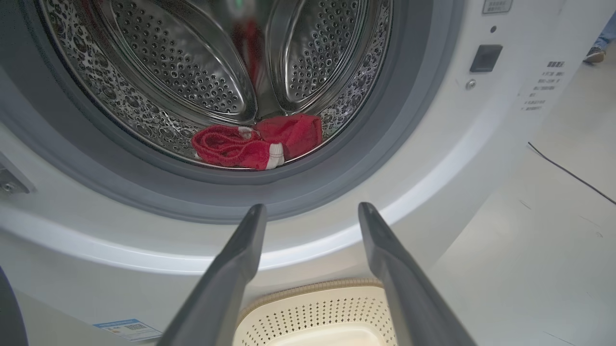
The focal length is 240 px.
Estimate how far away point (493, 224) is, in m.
0.595
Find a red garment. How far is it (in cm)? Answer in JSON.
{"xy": [283, 137], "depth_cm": 29.0}
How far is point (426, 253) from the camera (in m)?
0.369
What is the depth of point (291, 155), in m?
0.289
